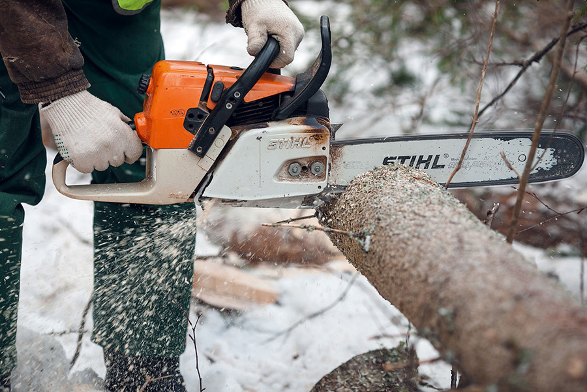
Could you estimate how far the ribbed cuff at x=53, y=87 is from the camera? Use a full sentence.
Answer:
The range from the camera to the ribbed cuff at x=53, y=87 is 36.8 inches.
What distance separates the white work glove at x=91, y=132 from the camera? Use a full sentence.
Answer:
From where the picture was taken, the white work glove at x=91, y=132 is about 37.4 inches away.
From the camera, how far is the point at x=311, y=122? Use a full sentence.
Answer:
From the viewpoint of this photo, the point at x=311, y=122 is 38.1 inches away.
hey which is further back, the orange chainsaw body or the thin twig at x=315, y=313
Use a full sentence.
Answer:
Between the thin twig at x=315, y=313 and the orange chainsaw body, the one that lies farther from the camera is the thin twig.
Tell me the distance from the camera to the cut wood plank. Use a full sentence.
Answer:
The cut wood plank lies at roughly 54.5 inches from the camera.
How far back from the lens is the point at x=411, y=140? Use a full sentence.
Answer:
From the viewpoint of this photo, the point at x=411, y=140 is 40.7 inches away.
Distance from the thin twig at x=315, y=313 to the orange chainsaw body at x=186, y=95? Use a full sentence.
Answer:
The orange chainsaw body at x=186, y=95 and the thin twig at x=315, y=313 are 23.2 inches apart.
